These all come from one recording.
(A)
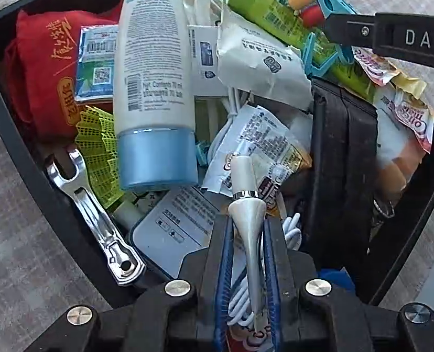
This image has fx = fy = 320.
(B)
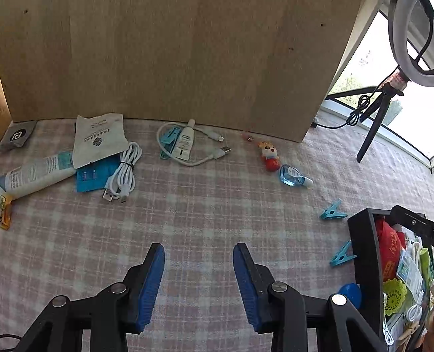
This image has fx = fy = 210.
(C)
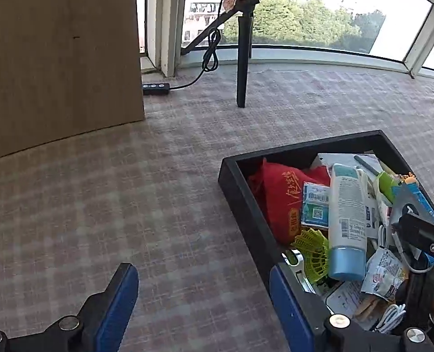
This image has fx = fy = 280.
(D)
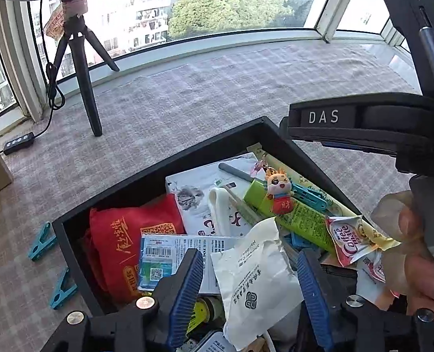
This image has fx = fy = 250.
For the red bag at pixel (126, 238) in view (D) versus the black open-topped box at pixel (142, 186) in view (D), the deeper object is the black open-topped box.
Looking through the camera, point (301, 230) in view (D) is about 0.244 m away.
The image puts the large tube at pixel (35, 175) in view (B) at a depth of 0.178 m.
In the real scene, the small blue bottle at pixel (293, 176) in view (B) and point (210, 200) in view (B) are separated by 0.122 m, point to point.
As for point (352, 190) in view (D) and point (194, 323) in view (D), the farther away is point (352, 190) in view (D).
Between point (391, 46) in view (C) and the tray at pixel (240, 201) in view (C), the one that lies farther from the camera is point (391, 46) in view (C).
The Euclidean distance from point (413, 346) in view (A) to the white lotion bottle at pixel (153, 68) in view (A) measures 0.165 m.
